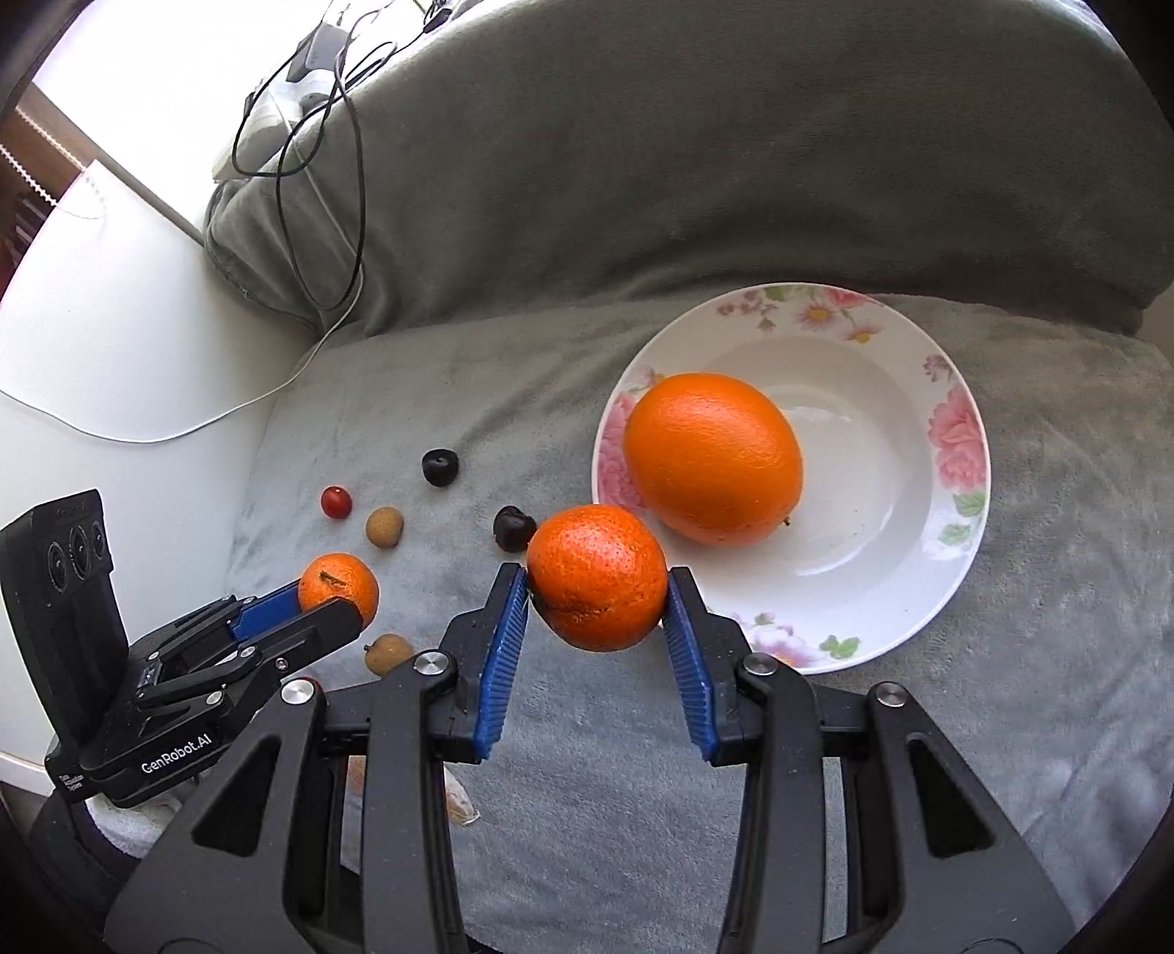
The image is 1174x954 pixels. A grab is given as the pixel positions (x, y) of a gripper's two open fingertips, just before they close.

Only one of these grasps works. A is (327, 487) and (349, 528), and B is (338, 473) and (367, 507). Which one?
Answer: A

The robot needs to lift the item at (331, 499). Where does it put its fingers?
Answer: [[320, 539], [359, 467]]

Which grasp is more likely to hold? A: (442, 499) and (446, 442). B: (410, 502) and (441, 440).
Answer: A

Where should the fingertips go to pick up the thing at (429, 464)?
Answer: [[428, 500], [462, 438]]

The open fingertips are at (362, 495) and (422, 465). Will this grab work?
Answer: No

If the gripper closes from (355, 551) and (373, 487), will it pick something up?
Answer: No

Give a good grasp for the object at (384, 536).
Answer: [[376, 561], [398, 494]]

